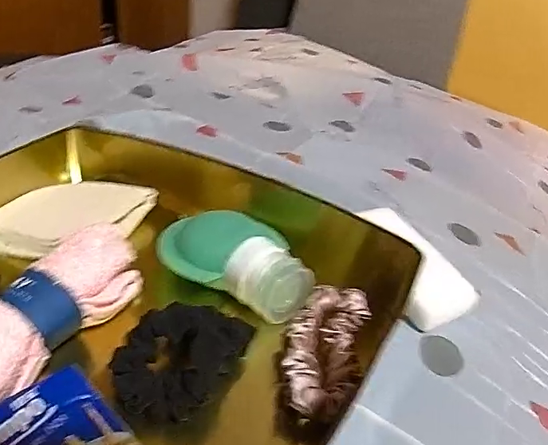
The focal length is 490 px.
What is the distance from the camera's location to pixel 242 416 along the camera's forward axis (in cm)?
21.4

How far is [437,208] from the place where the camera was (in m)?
0.44

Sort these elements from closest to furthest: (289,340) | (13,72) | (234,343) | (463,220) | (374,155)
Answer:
(234,343) < (289,340) < (463,220) < (374,155) < (13,72)

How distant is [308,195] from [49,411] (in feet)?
0.63

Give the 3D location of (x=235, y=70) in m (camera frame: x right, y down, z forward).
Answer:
(-0.042, -0.215, 0.666)

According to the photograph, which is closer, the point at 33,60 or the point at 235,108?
the point at 235,108

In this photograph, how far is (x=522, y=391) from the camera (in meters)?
0.27

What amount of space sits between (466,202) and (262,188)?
0.26m

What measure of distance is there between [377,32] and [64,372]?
1005 millimetres

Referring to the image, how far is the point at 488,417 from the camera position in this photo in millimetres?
250

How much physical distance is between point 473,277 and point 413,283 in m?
0.14

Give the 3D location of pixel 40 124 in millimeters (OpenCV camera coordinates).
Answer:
(-237, -118, 480)

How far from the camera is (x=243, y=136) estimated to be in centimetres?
48.4

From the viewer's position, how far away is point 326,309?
10.15 inches

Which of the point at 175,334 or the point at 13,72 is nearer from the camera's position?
the point at 175,334

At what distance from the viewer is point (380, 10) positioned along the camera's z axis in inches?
38.82

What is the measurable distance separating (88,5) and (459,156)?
1.03 meters

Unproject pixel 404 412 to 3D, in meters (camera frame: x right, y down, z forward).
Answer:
(0.072, 0.093, 0.238)

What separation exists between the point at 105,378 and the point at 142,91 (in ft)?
1.47

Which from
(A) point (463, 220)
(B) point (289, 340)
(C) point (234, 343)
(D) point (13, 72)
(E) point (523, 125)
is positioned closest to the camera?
(C) point (234, 343)

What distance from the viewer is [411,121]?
622mm

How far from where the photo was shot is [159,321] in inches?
8.50

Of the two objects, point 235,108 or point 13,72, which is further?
point 13,72
